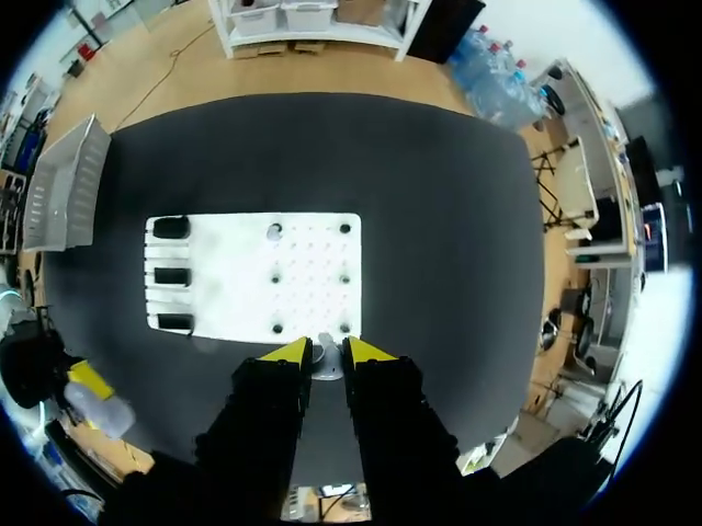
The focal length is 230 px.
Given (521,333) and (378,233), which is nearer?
(378,233)

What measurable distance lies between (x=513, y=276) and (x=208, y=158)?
50.7 centimetres

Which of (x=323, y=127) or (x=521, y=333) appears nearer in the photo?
(x=323, y=127)

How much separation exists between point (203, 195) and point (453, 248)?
1.136ft

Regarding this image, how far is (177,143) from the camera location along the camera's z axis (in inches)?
10.20

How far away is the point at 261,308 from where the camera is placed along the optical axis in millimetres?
261

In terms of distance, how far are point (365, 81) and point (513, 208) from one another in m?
1.244

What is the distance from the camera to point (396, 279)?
28.5 centimetres

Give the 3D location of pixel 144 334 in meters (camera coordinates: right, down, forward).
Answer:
(-0.290, 0.119, 0.244)

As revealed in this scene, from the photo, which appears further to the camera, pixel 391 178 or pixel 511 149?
pixel 511 149

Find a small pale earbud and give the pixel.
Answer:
[323, 358]

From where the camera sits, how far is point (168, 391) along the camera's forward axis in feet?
0.801

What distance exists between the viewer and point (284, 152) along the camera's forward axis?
275 millimetres

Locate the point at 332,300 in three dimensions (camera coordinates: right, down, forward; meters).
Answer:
(-0.005, 0.053, 0.270)

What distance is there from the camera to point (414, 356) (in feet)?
0.934

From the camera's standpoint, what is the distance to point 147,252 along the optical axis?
244 mm

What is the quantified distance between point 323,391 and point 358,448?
13.6cm

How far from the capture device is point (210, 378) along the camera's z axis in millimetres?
255
